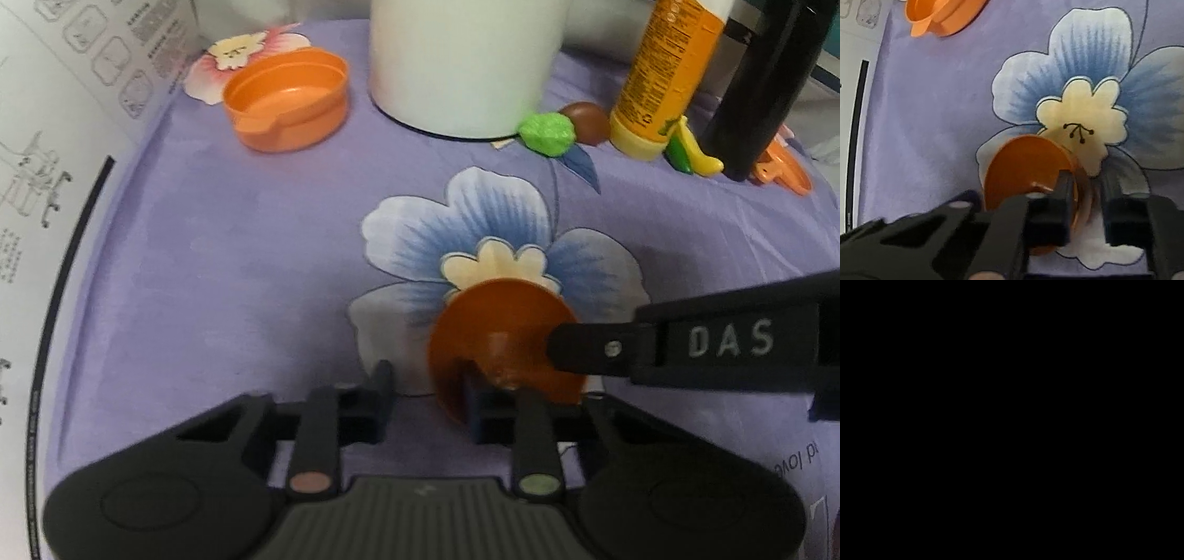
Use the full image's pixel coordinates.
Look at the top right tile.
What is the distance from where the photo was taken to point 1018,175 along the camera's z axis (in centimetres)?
19.0

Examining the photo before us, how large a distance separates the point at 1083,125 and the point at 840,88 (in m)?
0.306

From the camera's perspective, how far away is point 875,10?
1.338ft

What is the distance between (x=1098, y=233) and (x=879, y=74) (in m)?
0.292

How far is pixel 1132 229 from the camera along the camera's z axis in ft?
0.304

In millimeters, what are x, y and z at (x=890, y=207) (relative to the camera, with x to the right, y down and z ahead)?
(-116, 65, 309)

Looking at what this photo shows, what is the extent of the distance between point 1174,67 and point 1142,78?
21 mm

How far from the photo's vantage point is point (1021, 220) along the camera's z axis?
0.279ft

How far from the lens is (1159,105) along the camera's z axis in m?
0.188

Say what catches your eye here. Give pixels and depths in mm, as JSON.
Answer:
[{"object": "small dark-orange bowl", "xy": [1027, 170], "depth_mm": 188}]

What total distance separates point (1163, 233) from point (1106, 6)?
19.9cm

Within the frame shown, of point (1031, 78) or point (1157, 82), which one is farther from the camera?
point (1031, 78)

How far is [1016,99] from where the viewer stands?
25.4 centimetres

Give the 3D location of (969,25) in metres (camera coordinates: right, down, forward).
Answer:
(-0.043, -0.106, 0.314)

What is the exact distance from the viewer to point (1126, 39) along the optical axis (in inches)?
8.38

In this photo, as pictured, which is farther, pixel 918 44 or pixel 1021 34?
pixel 918 44

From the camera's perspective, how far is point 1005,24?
0.935 feet

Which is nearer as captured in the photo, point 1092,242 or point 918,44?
point 1092,242
